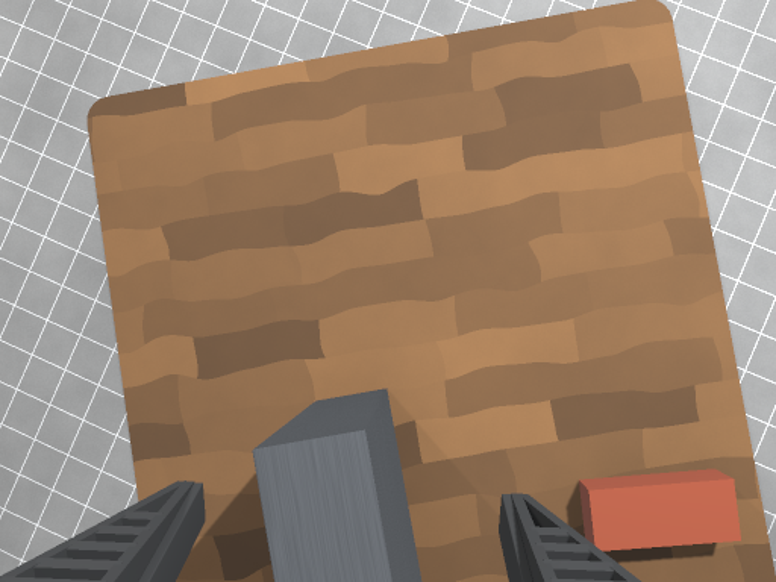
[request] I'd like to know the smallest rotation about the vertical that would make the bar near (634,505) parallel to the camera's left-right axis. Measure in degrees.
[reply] 5
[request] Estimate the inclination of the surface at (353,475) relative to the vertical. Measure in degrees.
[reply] 90
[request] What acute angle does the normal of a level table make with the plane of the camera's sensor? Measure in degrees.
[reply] 86
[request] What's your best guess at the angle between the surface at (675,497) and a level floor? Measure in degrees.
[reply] 0
